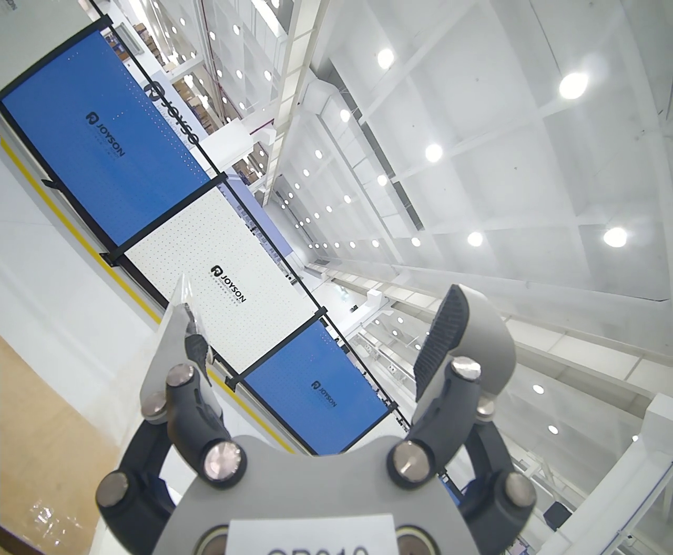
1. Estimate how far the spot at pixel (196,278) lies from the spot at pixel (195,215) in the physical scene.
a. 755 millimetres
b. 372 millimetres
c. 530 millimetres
c.
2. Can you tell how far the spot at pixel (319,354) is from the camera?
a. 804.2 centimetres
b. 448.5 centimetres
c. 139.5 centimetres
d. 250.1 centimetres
d.
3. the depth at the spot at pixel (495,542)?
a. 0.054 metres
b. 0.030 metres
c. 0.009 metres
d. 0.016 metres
a.
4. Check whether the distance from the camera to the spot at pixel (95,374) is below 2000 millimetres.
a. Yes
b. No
a.
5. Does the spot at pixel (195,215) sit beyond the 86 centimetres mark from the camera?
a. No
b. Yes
b.
